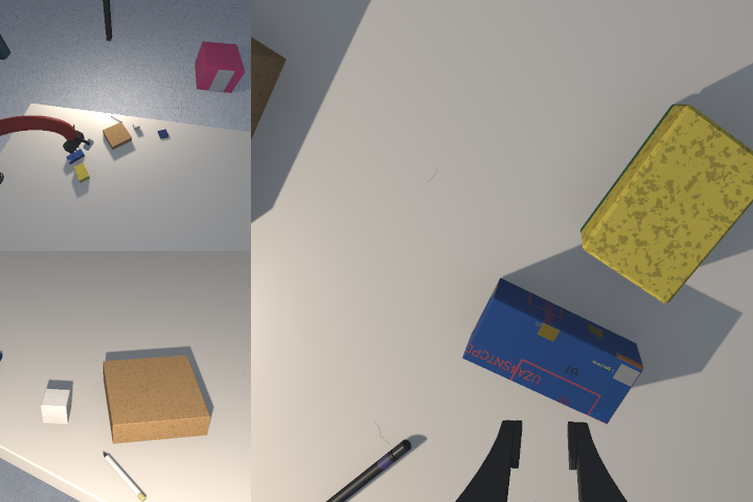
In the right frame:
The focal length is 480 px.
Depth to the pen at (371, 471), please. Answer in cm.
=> 34.1 cm
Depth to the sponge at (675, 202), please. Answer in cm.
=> 23.5 cm
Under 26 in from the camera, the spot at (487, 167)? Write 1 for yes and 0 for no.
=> 1
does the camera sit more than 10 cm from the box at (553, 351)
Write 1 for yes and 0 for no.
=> 1
